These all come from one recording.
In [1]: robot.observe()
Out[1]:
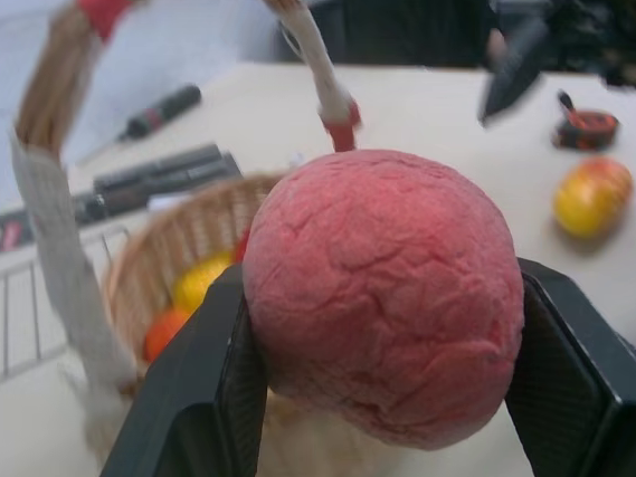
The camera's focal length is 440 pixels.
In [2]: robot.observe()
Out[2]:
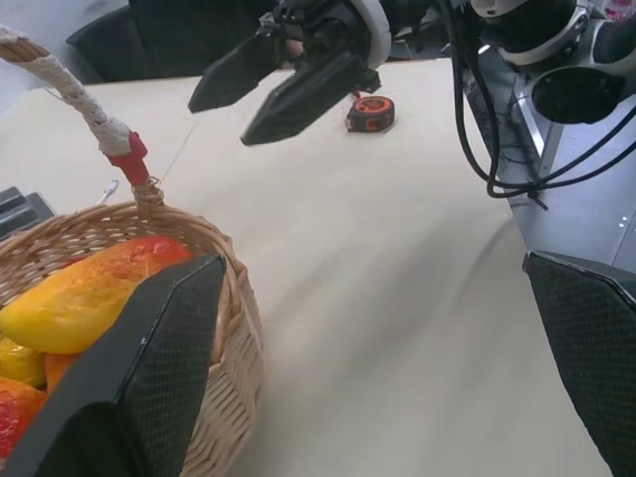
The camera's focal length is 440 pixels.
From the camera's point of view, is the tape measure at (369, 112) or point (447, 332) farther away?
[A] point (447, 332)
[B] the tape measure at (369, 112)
[B]
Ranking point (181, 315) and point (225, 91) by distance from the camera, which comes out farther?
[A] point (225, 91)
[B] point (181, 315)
[A]
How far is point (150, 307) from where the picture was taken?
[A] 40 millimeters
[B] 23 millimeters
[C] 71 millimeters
[C]
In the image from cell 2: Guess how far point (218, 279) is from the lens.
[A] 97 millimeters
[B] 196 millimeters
[A]
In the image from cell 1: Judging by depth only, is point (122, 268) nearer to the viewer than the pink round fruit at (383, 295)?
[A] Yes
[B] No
[B]
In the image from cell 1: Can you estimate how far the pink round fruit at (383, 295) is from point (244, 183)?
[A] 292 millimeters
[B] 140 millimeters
[A]
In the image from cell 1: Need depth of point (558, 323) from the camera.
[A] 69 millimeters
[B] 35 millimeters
[A]
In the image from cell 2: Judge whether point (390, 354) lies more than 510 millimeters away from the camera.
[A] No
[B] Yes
[A]
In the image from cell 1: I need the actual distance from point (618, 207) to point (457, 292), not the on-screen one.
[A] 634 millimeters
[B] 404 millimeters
[B]
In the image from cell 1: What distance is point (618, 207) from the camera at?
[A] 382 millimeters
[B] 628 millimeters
[A]
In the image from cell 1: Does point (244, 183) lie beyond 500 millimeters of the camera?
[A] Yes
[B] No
[B]
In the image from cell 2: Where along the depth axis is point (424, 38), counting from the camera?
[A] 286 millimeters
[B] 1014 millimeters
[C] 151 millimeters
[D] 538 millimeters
[A]
